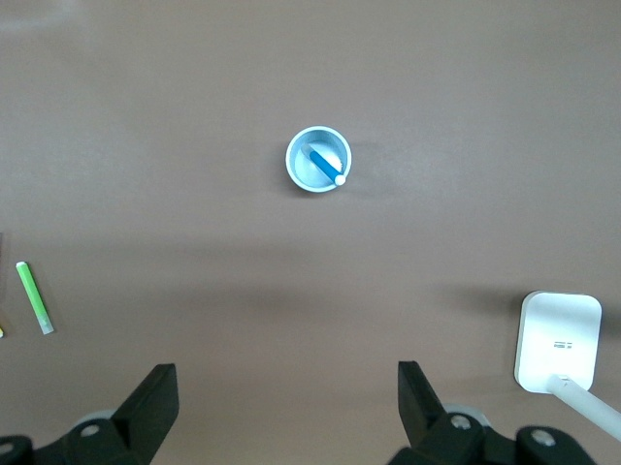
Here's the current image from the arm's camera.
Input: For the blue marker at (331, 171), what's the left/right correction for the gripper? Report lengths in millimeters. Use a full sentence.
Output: The side offset from the fingertips to the blue marker at (331, 171) works out to 39 mm to the right.
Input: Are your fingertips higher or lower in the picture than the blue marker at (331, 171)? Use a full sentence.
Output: The fingertips are lower in the picture.
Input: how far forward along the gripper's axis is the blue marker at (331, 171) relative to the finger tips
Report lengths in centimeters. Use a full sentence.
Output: The blue marker at (331, 171) lies ahead of the gripper tips, along the gripper axis, by 36.6 cm.
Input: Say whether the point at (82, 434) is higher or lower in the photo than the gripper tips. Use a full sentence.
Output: The point at (82, 434) is lower in the photo.
